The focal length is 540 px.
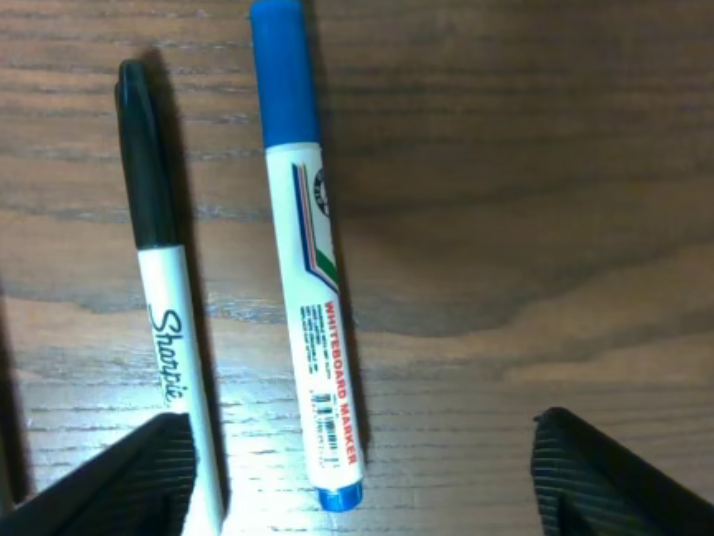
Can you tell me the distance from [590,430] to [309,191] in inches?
3.45

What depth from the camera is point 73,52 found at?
15.0 centimetres

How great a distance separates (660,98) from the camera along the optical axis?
6.15 inches

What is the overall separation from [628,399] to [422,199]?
8.8 centimetres

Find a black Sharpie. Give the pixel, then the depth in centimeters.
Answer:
(162, 273), 14.4 centimeters

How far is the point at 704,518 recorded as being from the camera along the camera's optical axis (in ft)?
0.20

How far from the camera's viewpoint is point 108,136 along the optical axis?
0.15m

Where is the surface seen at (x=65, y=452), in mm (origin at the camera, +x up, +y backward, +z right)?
(-54, -159, -86)

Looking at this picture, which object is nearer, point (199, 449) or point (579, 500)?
point (579, 500)

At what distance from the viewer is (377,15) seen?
0.498 feet

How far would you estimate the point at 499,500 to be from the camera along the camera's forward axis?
16.5 cm

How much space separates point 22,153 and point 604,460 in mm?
162

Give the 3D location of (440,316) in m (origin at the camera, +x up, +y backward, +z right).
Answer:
(-0.014, -0.160, 0.025)

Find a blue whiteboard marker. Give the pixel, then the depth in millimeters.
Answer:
[306, 242], 141 millimeters

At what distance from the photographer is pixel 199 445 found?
15.1cm

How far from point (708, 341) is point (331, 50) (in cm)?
14.3

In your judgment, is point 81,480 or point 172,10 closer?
point 81,480

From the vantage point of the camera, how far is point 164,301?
0.473 ft
